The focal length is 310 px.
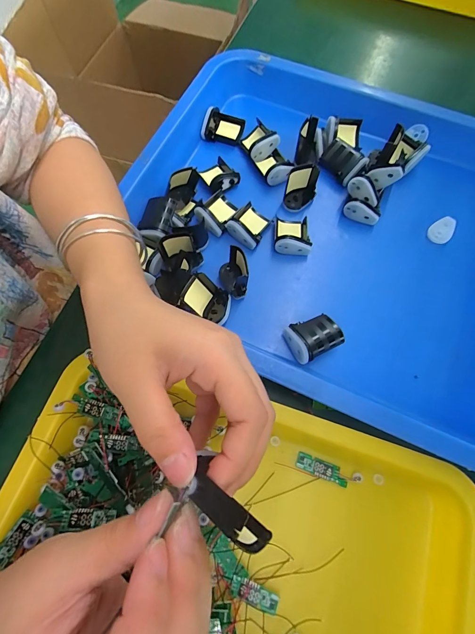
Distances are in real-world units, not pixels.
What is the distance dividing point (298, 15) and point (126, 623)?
79.3 cm

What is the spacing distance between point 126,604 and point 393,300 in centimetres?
29.6

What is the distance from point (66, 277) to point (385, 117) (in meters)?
0.378

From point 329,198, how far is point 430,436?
0.246 metres

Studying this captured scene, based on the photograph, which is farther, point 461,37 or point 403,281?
point 461,37

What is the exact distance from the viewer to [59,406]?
232 mm

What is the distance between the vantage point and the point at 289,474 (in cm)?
24.9

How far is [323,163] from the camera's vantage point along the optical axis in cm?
33.7

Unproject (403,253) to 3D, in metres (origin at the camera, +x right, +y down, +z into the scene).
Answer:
(0.168, -0.065, 0.313)

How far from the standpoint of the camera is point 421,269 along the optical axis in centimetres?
30.8

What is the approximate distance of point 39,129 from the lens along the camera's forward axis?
218 millimetres

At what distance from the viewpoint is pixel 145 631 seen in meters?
0.090

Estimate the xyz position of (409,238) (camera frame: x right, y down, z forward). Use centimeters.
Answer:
(17.6, -8.0, 31.7)

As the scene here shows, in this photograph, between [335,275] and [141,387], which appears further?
[335,275]

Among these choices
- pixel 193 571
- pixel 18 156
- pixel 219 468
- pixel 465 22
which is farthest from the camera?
pixel 465 22

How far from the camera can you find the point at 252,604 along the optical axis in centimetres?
21.9

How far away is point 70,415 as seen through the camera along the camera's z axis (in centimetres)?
24.2

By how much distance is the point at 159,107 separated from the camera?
0.593 metres

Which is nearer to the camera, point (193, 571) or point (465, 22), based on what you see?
point (193, 571)

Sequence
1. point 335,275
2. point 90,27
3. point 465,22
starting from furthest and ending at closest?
point 90,27 → point 465,22 → point 335,275

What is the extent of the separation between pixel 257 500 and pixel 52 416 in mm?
168

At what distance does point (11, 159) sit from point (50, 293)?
139mm

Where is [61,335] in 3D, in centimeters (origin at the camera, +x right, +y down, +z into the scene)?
(-16.5, 1.7, 29.2)
